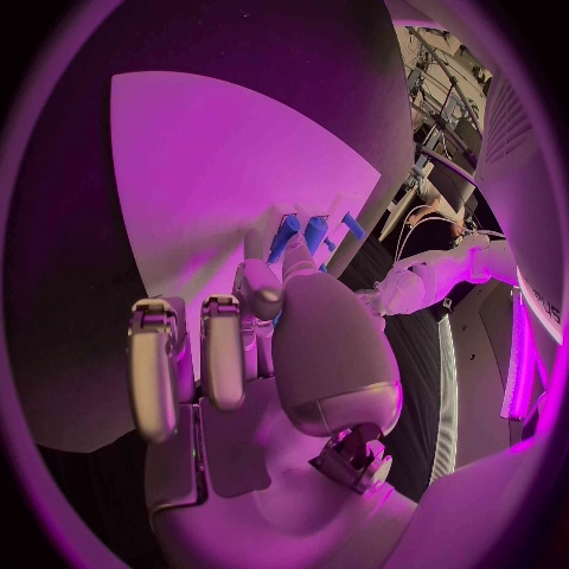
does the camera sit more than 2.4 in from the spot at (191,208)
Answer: Yes
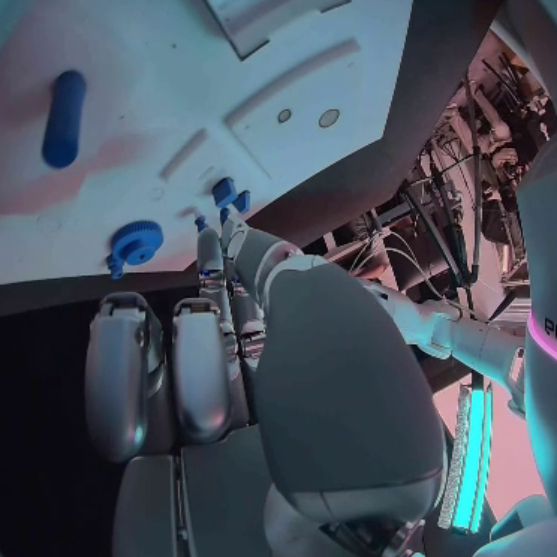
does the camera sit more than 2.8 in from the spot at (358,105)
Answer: Yes
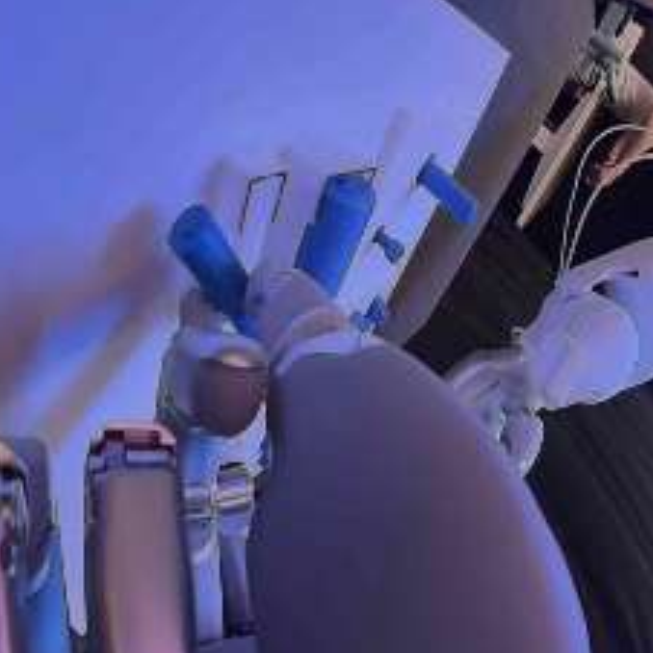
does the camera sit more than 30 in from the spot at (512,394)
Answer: No
